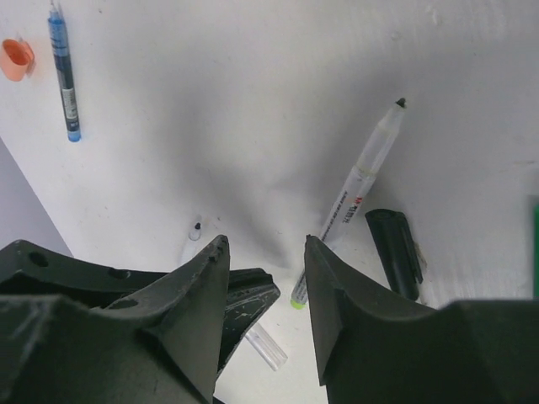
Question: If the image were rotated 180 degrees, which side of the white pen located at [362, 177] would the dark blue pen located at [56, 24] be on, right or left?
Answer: right

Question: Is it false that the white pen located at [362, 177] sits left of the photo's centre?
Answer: yes

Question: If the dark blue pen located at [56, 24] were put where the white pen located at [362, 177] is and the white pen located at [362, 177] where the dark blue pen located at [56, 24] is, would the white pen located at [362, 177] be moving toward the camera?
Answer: no

